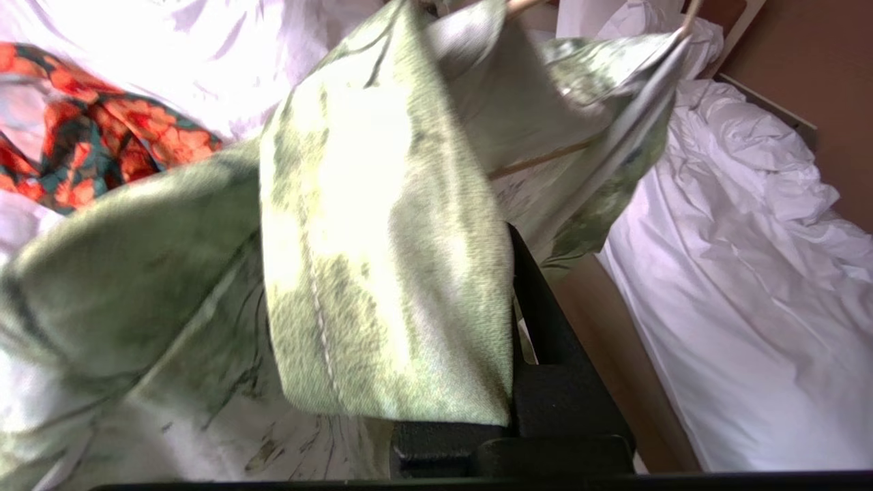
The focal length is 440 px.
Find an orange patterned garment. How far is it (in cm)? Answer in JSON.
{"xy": [119, 138], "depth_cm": 67.0}
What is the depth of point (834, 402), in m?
0.953
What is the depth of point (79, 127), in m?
0.648
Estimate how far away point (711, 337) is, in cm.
110.8
